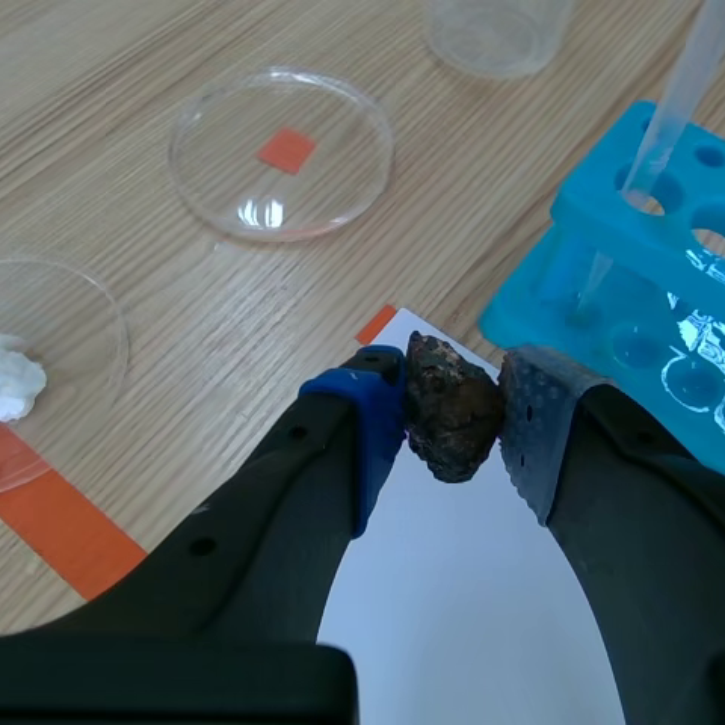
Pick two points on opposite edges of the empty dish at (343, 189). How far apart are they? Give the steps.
Physical size ≈ 9.4 cm
Edge pixels: (177, 190), (387, 120)
Size in the image = √((387 − 177)² + (190 − 120)²) = 221 px
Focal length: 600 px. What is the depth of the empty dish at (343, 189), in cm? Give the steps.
Depth = focal length × physical size / size in the image = 600 × 9.4 / 221 = 25.5 cm
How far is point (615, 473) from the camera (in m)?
0.091
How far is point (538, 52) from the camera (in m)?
0.272
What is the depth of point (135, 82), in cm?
26.6
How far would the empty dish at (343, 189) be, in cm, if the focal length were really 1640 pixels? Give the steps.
Depth = focal length × physical size / size in the image = 1640 × 9.4 / 221 = 69.8 cm
